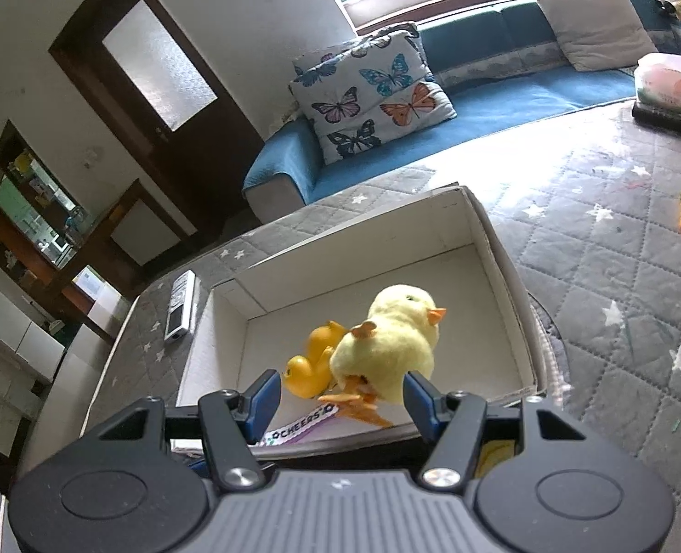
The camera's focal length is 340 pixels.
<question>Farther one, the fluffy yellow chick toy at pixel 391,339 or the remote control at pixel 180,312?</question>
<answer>the remote control</answer>
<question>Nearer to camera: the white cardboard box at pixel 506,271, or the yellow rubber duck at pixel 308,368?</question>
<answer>the white cardboard box</answer>
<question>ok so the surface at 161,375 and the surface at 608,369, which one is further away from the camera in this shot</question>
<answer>the surface at 161,375</answer>
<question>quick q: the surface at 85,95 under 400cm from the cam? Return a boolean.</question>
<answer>true</answer>
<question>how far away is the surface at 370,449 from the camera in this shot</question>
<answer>17.3cm</answer>
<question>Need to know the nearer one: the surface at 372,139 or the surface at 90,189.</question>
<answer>the surface at 372,139</answer>
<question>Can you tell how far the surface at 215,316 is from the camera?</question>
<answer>34.3cm</answer>
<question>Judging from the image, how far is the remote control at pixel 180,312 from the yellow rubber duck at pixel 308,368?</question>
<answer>32.3cm</answer>
